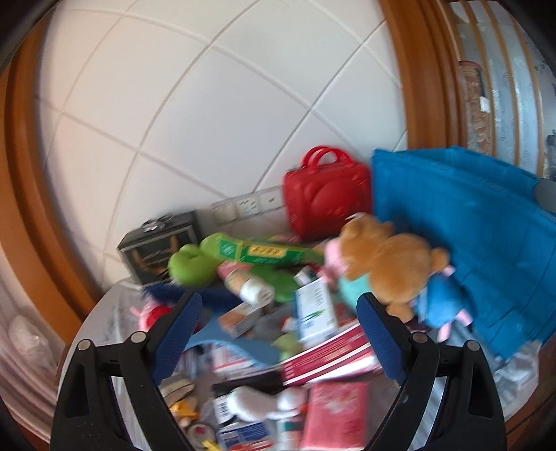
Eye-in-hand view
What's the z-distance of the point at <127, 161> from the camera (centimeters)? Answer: 54.0 centimeters.
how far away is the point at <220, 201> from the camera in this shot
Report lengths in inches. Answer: 27.5 inches.
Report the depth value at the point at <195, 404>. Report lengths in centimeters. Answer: 27.3 centimeters.
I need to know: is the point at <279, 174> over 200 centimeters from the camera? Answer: No.
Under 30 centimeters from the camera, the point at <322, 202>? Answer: No.
